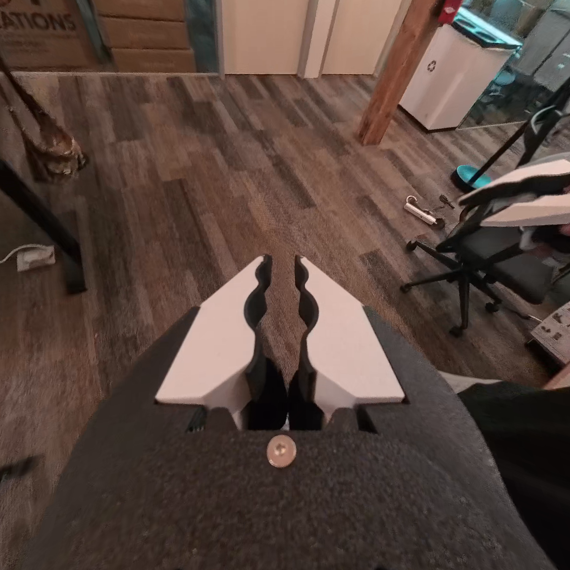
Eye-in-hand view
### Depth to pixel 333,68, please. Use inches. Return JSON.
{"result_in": 116.6}

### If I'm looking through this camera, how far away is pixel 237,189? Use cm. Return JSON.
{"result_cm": 176.1}

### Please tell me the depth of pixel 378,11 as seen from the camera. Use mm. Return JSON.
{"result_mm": 2672}

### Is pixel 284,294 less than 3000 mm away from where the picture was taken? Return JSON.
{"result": true}

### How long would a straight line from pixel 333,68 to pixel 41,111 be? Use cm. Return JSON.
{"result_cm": 320.6}

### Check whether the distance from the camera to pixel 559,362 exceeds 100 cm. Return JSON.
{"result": true}

